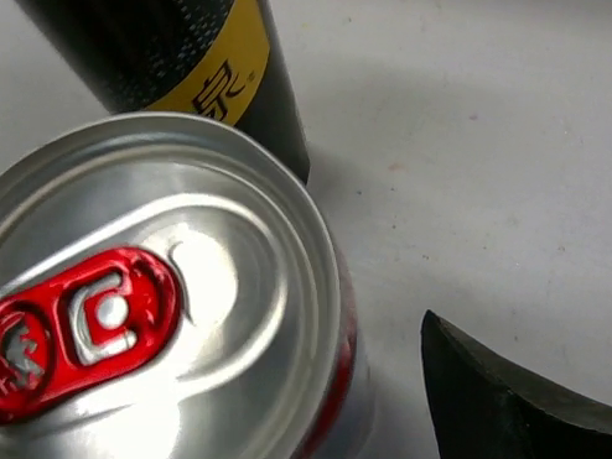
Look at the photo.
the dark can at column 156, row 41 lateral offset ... 3cm to the left
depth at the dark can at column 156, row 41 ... 11cm
